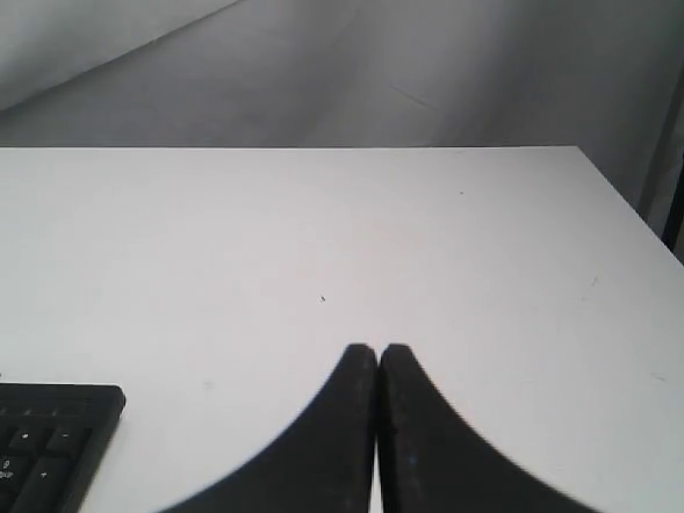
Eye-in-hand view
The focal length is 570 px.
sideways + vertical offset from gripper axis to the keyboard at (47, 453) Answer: 6.2 in to the left and 4.5 in down.
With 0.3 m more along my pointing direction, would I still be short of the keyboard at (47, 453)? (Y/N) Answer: N.
